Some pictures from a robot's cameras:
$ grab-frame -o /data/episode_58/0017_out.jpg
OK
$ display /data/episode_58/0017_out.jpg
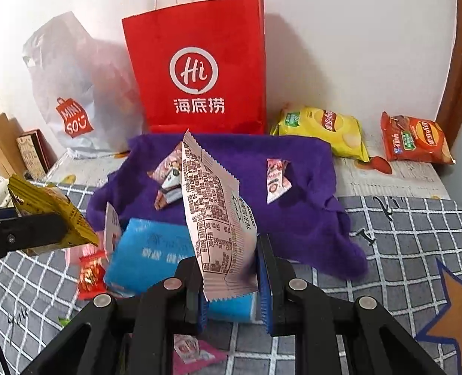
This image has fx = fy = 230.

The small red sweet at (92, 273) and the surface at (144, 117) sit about 32.8 cm from each other.
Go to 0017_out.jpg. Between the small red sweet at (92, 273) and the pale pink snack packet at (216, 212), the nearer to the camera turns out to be the pale pink snack packet.
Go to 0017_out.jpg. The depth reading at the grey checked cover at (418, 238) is 25.0 cm.
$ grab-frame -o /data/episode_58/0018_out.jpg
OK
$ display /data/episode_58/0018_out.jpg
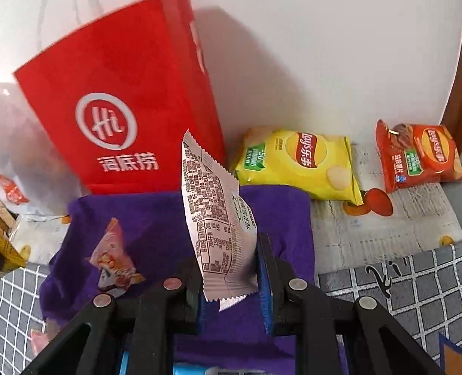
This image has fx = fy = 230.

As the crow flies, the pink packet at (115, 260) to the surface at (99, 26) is 24.4 cm.
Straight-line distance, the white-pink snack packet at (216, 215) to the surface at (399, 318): 25.1 cm.
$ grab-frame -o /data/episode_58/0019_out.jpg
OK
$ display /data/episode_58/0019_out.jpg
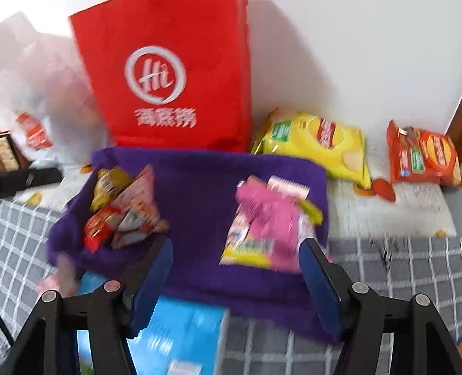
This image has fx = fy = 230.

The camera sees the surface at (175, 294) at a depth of 20.3 cm.
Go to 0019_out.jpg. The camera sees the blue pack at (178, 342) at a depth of 15.5 cm.
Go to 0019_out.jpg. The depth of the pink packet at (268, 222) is 21.1 cm.
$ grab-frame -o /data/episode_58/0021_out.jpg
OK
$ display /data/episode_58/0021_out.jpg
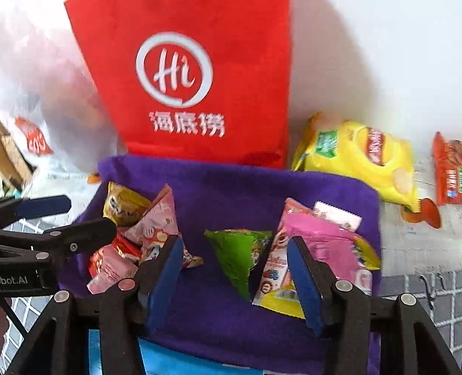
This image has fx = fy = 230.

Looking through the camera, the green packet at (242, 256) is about 18.0 cm away.
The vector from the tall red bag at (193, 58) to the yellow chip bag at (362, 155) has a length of 22.8 cm.
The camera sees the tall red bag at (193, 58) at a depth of 18.5 cm.
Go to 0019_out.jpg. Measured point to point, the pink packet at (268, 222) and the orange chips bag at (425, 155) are 33.8 cm apart.
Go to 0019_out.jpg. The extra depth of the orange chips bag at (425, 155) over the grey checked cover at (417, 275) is 8.9 cm.
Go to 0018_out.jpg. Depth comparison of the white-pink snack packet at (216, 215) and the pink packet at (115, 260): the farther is the pink packet.
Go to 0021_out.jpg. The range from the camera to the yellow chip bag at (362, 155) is 26.0 cm.
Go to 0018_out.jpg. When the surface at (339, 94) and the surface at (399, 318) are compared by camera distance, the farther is the surface at (339, 94).
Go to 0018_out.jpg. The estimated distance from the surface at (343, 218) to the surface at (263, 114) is 19.6 cm.
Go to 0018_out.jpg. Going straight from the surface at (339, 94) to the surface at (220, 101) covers 18.5 cm.
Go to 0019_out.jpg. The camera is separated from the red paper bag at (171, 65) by 24.2 cm.
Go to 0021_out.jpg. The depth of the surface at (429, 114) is 25.8 cm.
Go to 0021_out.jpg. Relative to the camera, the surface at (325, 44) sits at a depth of 23.8 cm.
